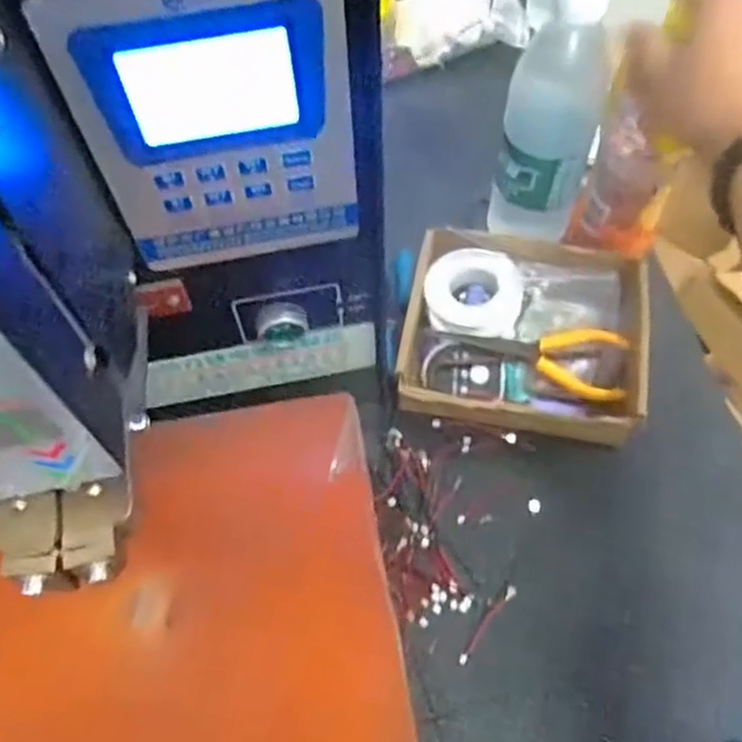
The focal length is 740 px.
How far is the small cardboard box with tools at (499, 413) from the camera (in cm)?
54.4
